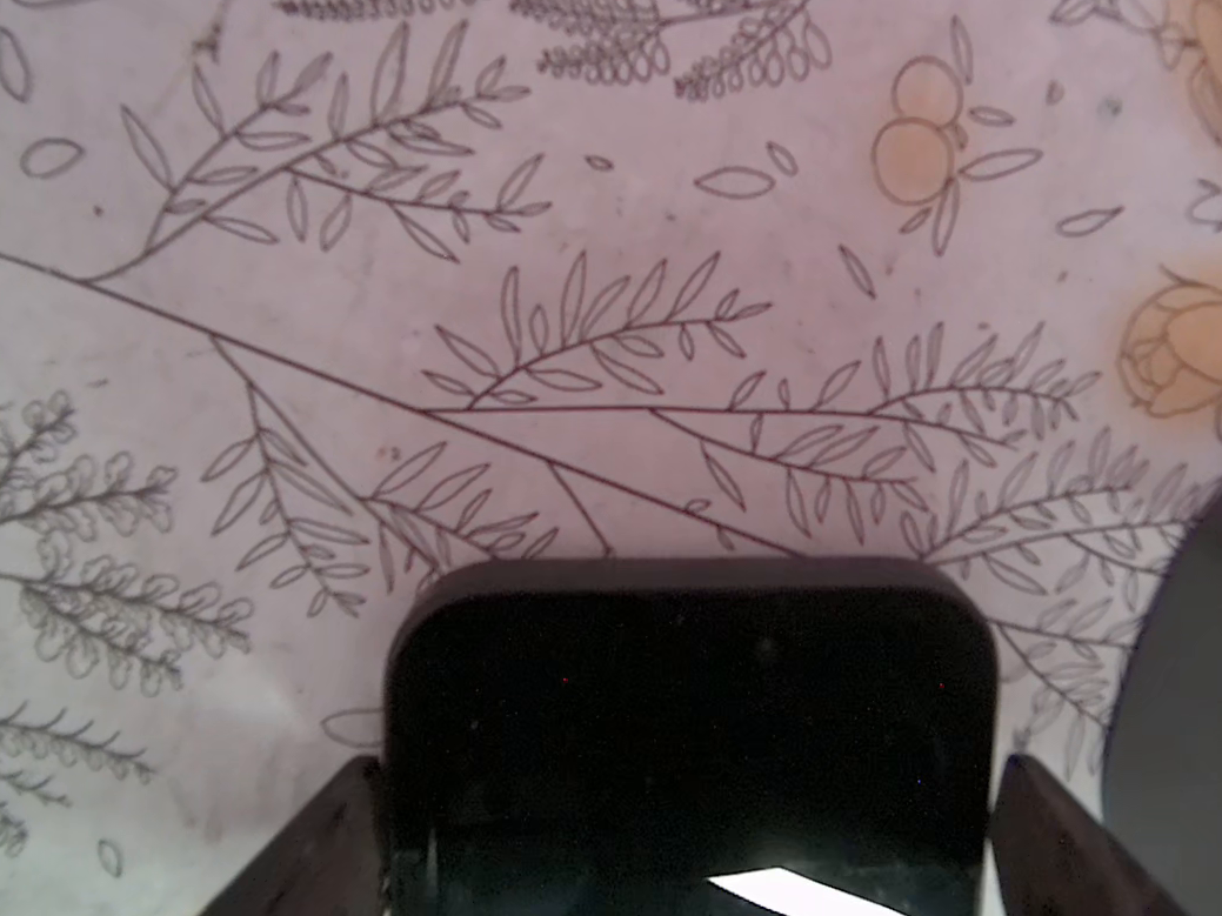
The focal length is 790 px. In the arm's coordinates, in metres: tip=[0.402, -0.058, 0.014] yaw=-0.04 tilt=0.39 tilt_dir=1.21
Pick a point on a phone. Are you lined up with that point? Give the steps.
Phone: at (685, 749)
Spot straight below the gripper: (689, 803)
Gap right in the picture ≈ -0.001 m
Gap up in the picture ≈ 0.007 m
Picture right, in the arm's axes = (cos(yaw), sin(yaw)) = (cos(-0.04), sin(-0.04)) = (0.999, -0.040)
Picture up, in the arm's axes = (-sin(yaw), cos(yaw)) = (0.040, 0.999)
Move = gap right · picture right + gap up · picture up = -0.001 · (0.999, -0.040) + 0.007 · (0.040, 0.999) = (-0.001, 0.007) m
New position = tip + move = (0.402, -0.058) + (-0.001, 0.007) = (0.401, -0.051) m
Distance to move = √((-0.001)² + 0.007²) = 0.007 m
Lined up (within 0.02 m)? 0.007 < 0.02, so yes
